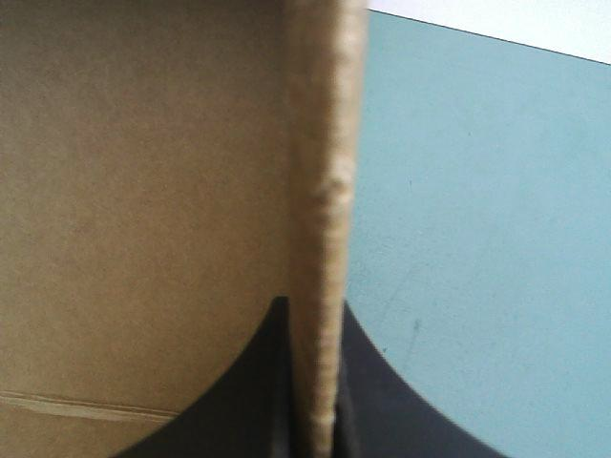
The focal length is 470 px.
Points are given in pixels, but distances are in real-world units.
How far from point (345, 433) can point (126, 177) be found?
0.386 ft

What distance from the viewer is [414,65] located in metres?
0.545

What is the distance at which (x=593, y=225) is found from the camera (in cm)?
46.5

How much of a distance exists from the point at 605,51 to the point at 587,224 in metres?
0.224

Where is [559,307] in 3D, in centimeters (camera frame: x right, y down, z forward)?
(23.3, 9.2, 43.5)

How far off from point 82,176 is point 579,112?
1.722 feet

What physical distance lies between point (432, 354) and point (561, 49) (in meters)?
0.384

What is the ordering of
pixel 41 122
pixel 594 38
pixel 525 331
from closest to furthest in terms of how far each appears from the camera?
pixel 41 122 → pixel 525 331 → pixel 594 38

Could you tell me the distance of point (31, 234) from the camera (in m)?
0.161

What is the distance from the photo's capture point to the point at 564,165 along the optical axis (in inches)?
19.34

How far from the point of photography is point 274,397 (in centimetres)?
7.5

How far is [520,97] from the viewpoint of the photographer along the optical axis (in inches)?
20.65

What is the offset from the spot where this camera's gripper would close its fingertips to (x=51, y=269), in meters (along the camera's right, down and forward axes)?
(-0.089, -0.011, 0.042)

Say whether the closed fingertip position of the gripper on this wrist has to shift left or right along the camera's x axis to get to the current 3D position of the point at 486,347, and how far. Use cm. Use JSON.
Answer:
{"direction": "right", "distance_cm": 16.0}

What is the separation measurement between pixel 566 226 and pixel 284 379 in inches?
18.24

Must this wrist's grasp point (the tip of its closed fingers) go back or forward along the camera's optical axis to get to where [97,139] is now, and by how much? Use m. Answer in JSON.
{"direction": "forward", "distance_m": 0.030}

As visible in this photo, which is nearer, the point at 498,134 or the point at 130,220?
the point at 130,220

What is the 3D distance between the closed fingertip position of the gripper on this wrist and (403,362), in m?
0.326

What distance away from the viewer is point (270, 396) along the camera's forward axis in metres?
0.075

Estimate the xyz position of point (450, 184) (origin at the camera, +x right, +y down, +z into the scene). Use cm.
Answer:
(14.9, -2.3, 48.5)

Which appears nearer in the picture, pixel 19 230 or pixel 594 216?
pixel 19 230

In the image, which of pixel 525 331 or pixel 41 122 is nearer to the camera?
pixel 41 122

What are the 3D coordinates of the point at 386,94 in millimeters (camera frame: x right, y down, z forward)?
(92, -126, 529)

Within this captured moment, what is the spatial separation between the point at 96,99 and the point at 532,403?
16.33 inches

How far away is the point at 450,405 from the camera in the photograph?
0.405 meters

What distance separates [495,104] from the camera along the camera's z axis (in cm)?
52.2

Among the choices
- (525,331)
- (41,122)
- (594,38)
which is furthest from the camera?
(594,38)
